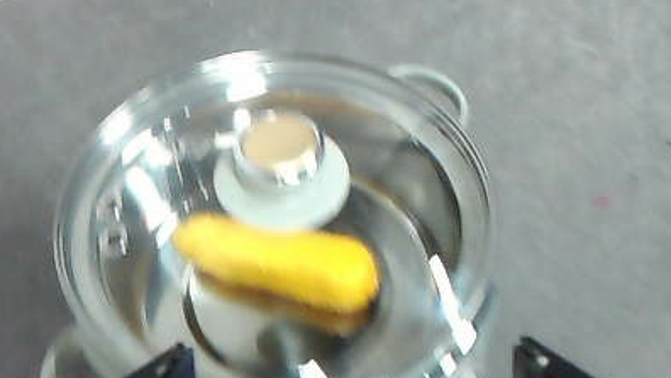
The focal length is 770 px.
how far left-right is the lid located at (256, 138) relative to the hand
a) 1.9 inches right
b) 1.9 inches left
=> b
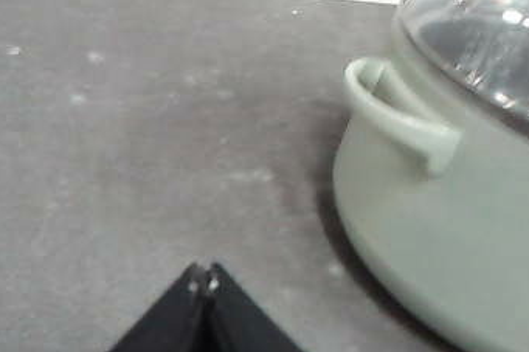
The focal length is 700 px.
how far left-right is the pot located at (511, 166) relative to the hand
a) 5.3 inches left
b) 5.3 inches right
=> b
